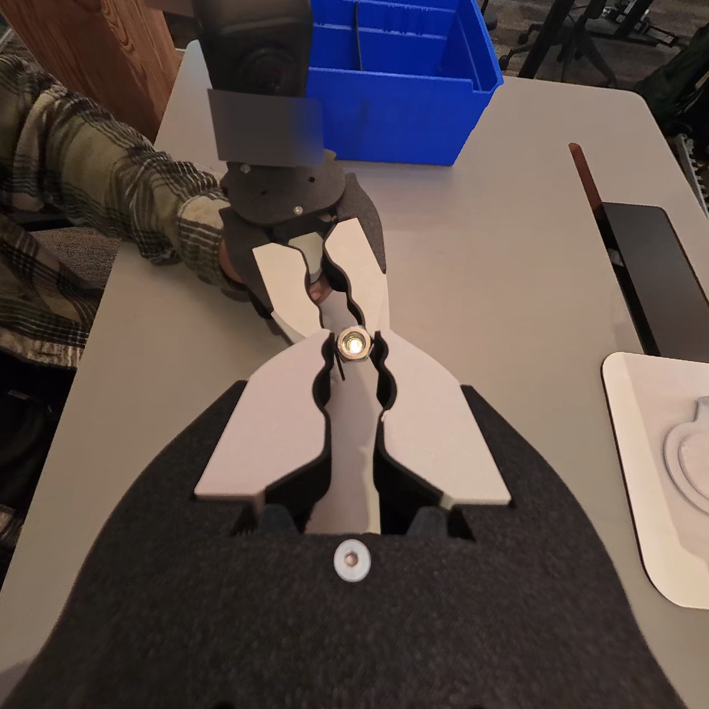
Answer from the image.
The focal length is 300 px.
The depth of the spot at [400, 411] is 3.3 in.
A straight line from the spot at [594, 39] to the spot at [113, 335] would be 133.0 in long.
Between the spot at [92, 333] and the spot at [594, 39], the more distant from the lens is the spot at [594, 39].
